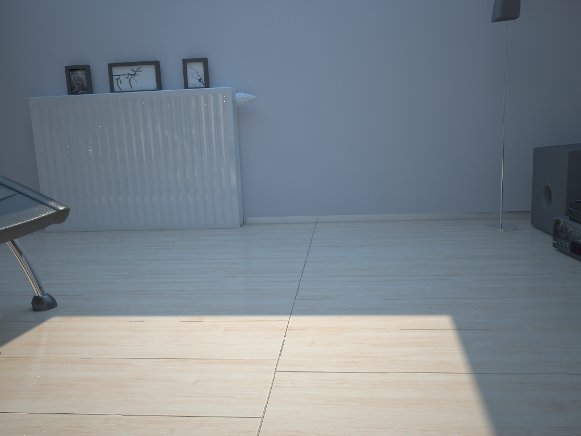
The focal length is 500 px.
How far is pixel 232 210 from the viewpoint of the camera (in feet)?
9.55

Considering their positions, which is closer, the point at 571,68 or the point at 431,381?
the point at 431,381

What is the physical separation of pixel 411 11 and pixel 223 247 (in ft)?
5.36

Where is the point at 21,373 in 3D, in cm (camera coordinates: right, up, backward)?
(-64, -37, -120)

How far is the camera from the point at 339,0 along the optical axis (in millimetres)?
2772

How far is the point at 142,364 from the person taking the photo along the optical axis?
1.22 metres

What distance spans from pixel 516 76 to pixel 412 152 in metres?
0.68

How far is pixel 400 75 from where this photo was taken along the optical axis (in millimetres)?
2807

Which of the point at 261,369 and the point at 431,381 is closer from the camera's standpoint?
the point at 431,381

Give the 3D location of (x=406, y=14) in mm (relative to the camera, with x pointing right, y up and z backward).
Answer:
(634, 1112, -2750)

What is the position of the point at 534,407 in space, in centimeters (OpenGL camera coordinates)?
(47, -36, -97)

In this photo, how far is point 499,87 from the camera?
277cm

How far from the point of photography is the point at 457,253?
2144 millimetres

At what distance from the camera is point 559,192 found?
2276 mm

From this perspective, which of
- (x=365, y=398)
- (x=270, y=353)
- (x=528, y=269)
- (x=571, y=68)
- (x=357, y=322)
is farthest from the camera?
(x=571, y=68)

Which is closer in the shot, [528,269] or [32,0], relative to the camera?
[528,269]

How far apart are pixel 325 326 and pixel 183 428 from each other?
560mm

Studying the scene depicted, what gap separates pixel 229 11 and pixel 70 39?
0.97m

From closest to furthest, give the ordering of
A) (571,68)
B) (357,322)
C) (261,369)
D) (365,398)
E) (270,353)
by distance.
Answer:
(365,398) → (261,369) → (270,353) → (357,322) → (571,68)

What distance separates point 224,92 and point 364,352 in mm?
1951

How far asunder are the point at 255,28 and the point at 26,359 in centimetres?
217

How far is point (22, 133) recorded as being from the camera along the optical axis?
309cm

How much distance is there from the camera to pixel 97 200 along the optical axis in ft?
9.78
